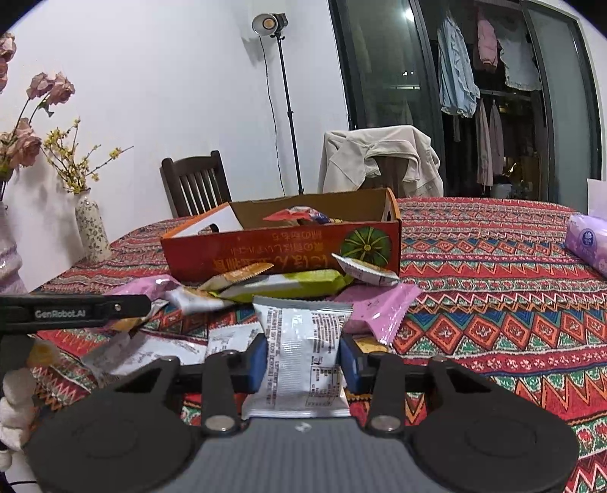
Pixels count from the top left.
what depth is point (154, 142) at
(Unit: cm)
Roughly 89.0 centimetres.
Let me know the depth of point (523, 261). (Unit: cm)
Roughly 30.4 centimetres.
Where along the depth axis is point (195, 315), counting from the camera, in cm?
Roughly 30.3 centimetres.
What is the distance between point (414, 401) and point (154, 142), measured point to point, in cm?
Roughly 114.2 centimetres.
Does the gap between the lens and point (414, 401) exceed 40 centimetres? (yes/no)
No.
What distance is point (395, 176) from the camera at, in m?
Roughly 1.172 metres.
